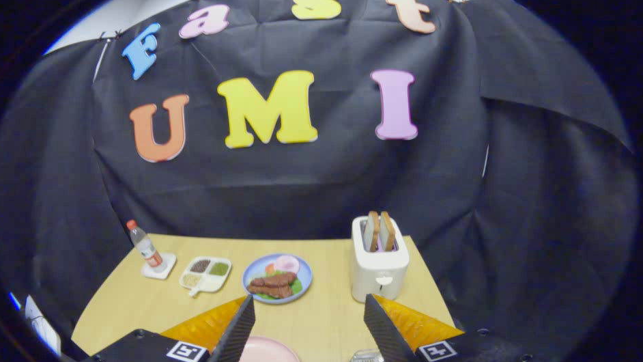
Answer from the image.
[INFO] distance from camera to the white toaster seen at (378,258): 45.0cm
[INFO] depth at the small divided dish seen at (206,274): 55.8cm
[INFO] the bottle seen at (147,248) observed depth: 51.5cm
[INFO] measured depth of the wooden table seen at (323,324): 42.5cm
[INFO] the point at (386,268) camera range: 42.8cm
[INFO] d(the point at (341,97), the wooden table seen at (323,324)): 80.0cm
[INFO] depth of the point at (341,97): 72.9cm
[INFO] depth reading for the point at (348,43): 65.4cm
